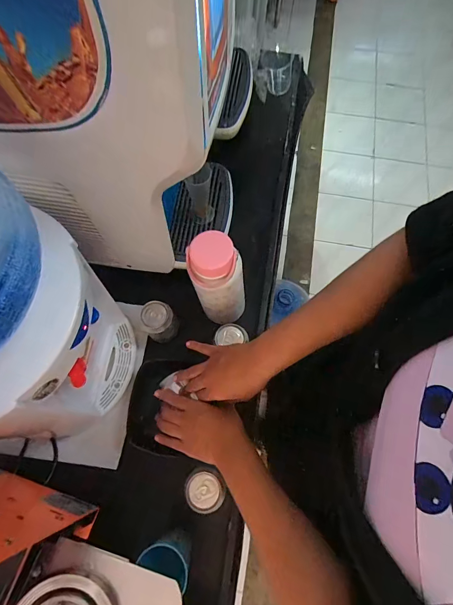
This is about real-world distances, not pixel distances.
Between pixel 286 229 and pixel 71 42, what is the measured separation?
1376 millimetres

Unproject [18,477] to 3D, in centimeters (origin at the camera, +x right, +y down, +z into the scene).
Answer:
(-34.2, 28.7, 53.3)

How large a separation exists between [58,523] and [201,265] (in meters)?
0.387

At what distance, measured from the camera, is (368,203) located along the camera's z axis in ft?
5.554

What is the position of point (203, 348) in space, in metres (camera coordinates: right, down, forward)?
(-0.037, 0.075, 0.529)

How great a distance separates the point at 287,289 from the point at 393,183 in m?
1.086

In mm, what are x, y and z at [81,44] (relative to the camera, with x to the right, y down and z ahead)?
(-116, -207, 260)

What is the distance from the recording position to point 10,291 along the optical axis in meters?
0.276

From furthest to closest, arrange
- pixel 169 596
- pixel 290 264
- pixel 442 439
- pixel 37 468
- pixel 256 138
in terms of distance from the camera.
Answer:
pixel 290 264 → pixel 256 138 → pixel 37 468 → pixel 169 596 → pixel 442 439

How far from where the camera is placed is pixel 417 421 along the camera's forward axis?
8.46 inches

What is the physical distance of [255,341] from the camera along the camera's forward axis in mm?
459

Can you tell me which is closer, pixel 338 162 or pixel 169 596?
pixel 169 596

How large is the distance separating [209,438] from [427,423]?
0.330 meters

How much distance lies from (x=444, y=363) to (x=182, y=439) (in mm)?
392

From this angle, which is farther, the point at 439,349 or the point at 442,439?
the point at 439,349

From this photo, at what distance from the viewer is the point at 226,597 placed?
540mm

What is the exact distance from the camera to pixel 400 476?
0.209 metres

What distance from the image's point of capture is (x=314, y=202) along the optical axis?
1.635 metres

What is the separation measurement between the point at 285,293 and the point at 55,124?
0.837 m

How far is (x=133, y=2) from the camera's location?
14.57 inches

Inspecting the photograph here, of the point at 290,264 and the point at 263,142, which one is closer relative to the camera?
the point at 263,142

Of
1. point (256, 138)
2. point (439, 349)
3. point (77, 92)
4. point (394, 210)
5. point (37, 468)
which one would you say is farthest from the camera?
point (394, 210)

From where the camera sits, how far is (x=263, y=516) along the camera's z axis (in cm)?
39.4
